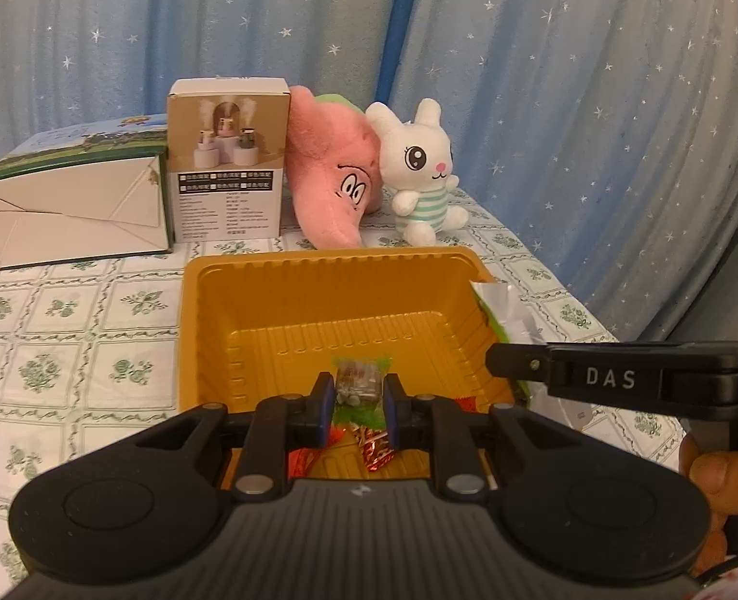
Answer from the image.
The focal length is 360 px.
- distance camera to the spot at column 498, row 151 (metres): 0.689
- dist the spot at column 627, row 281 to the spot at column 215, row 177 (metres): 1.147
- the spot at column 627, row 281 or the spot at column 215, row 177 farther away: spot at column 627, row 281
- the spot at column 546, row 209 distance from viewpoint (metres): 0.769
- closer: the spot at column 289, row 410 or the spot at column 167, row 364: spot at column 289, row 410
